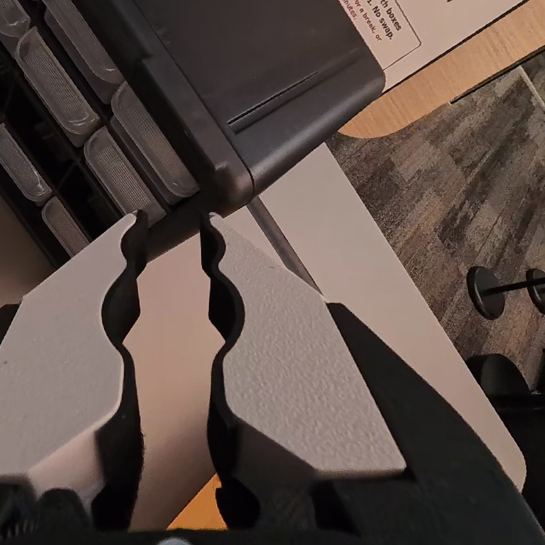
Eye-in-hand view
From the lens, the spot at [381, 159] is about 206 centimeters away.
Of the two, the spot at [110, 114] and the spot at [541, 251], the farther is the spot at [541, 251].
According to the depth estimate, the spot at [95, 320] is 8 centimeters from the camera.
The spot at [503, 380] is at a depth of 202 centimeters.
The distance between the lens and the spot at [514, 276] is 254 centimeters.
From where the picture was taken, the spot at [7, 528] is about 5 centimeters away.
